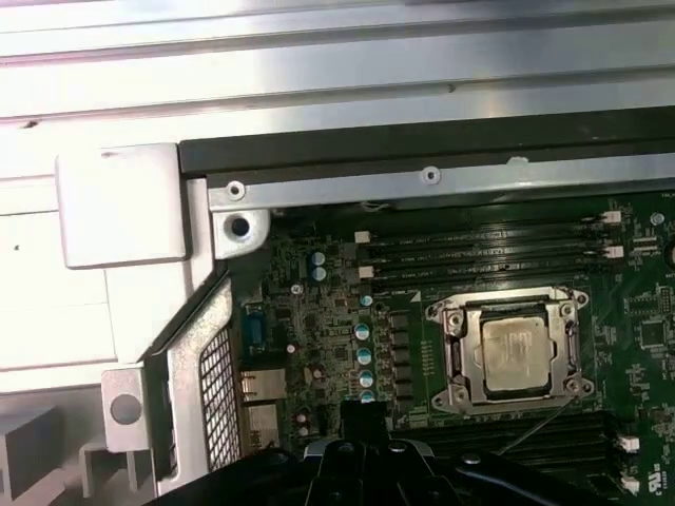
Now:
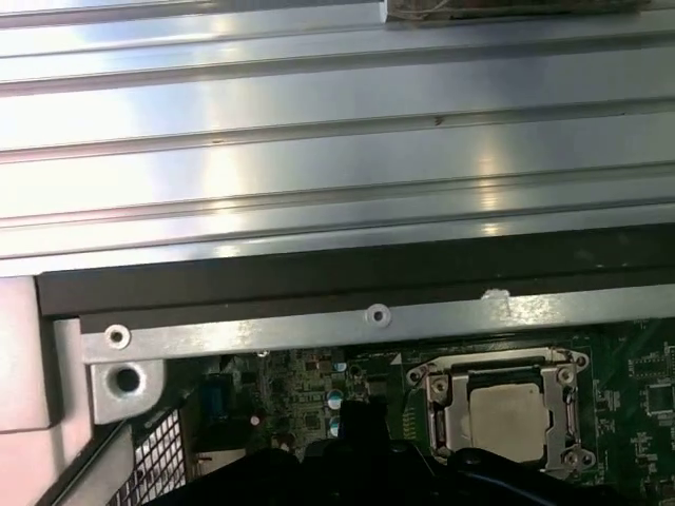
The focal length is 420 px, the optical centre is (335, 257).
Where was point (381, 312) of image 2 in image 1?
[433, 173]
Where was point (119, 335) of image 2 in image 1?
[237, 189]
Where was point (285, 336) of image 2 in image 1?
[361, 191]
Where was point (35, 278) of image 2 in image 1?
[177, 146]
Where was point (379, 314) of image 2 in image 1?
[431, 174]
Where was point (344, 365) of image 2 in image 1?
[370, 299]
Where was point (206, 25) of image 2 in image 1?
[243, 0]
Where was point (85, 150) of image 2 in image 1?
[134, 112]
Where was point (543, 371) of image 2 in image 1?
[548, 307]
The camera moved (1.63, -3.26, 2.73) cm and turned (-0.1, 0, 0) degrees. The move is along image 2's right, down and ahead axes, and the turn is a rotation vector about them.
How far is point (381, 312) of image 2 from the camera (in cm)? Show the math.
In image 1: (433, 173)
Lens distortion: small
Without the rotation = (433, 173) rotated by (0.1, 0, 0) degrees = (433, 172)
Disparity in y = 172 − 312 = -140 px
Pixels from centre = 172 − 257 = -85 px
Depth = (focal length × move down − pixels from centre × move ahead) / disparity = (420 × (-3.26) − (-85) × 2.73) / (-140) = (-1369.2 − (-232.05)) / (-140) = -1137.15 / (-140) = 8.1 cm
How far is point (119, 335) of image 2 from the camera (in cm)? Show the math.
In image 1: (237, 189)
Lens distortion: small
Without the rotation = (237, 189) rotated by (0.1, 0, 0) degrees = (237, 188)
Disparity in y = 188 − 335 = -147 px
Pixels from centre = 188 − 257 = -69 px
Depth = (focal length × move down − pixels from centre × move ahead) / disparity = (420 × (-3.26) − (-69) × 2.73) / (-147) = (-1369.2 − (-188.37)) / (-147) = -1180.83 / (-147) = 8.0 cm
